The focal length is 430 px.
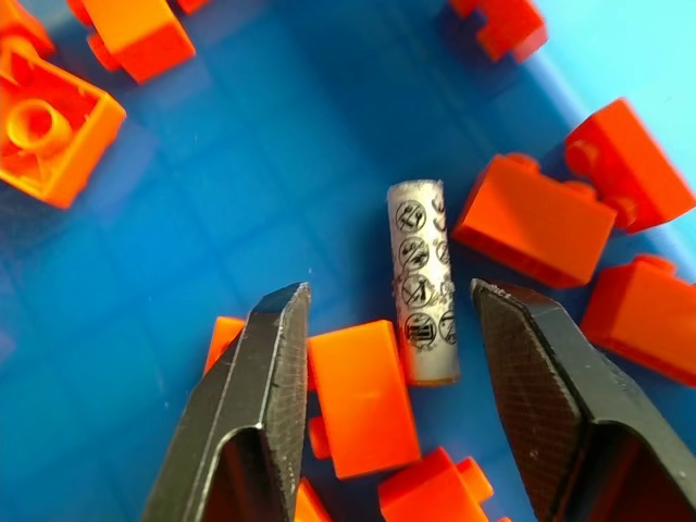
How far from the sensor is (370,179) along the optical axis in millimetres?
116

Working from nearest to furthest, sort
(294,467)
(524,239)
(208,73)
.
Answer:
(294,467)
(524,239)
(208,73)

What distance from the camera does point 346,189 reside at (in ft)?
0.381

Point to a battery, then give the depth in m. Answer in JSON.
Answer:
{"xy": [424, 282], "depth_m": 0.103}

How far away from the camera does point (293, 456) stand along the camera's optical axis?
0.250 feet

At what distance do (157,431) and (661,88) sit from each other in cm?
16.4

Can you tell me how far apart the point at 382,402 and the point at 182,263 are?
0.063 metres

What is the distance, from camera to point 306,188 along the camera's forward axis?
0.382 ft

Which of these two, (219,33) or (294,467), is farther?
(219,33)

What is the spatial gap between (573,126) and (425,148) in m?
0.042

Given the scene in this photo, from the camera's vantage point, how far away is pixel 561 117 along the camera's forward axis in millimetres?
118

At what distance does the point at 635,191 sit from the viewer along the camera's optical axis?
102mm

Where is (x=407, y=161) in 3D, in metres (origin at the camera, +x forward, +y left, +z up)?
(0.117, -0.018, 0.027)

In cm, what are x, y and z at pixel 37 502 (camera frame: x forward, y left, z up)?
(10.6, 7.6, -6.0)

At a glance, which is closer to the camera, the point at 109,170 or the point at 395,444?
the point at 395,444

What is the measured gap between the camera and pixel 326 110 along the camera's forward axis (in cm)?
12.0

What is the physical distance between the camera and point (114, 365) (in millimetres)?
110
